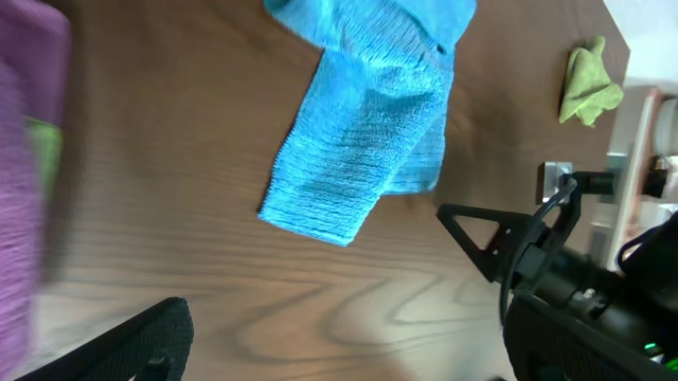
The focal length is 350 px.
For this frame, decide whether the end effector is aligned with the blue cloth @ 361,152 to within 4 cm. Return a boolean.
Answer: true
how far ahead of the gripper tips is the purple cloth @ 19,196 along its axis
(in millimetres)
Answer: 42 mm
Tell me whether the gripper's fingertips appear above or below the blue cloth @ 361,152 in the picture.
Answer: below
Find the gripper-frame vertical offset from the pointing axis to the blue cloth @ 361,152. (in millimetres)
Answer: down: 24 mm
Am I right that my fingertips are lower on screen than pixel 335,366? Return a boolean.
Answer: false
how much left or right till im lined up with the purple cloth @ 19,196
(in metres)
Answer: left: 0.119 m
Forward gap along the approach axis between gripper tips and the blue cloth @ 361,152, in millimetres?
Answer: 197 mm
